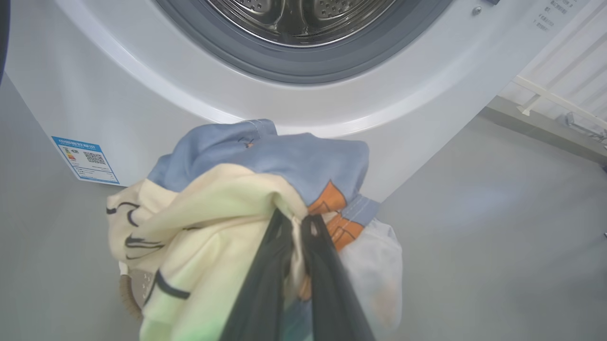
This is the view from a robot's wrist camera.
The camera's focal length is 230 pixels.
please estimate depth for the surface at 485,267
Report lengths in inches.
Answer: 22.6
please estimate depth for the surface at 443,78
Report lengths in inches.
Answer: 11.1
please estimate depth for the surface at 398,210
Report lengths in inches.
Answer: 24.0
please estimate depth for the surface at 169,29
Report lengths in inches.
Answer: 9.5
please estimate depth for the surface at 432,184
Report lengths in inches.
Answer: 28.3
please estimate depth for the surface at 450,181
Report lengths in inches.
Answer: 29.9
